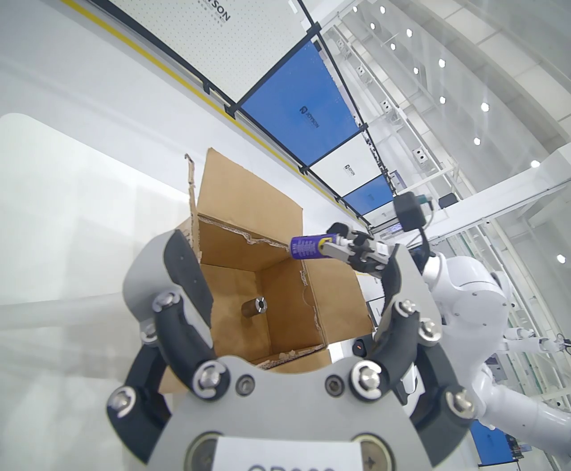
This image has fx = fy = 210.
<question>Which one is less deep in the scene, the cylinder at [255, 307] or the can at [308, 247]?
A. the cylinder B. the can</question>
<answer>B.</answer>
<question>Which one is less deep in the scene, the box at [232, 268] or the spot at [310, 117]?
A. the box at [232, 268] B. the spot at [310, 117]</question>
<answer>A.</answer>
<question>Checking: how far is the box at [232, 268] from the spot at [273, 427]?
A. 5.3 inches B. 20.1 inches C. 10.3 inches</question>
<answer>B.</answer>
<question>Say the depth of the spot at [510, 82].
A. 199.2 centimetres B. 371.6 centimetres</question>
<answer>B.</answer>
